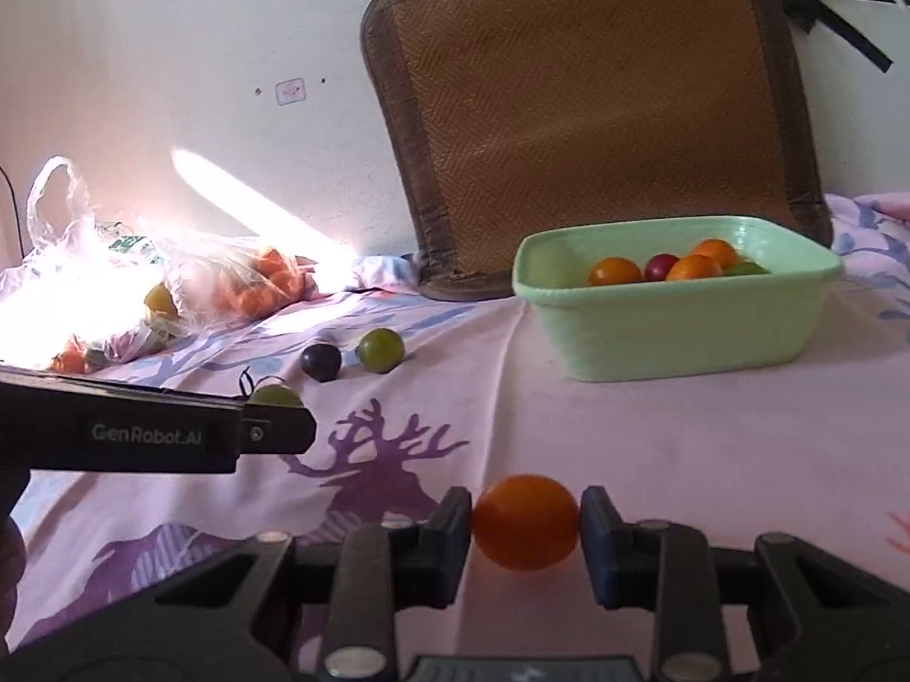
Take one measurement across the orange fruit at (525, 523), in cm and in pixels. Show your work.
Real span ~ 2.5 cm
Edges: (525, 474), (525, 571)
Span in pixels = 571 - 474 = 97 px
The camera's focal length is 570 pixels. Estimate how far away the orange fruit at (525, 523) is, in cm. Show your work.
Distance from the camera = focal length * real span / span in pixels = 570 * 2.5 / 97 = 14.7 cm
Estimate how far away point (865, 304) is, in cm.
33.3
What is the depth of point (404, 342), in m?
0.374
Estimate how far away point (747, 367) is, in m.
0.278
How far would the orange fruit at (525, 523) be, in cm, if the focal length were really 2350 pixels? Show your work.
Distance from the camera = focal length * real span / span in pixels = 2350 * 2.5 / 97 = 60.6 cm
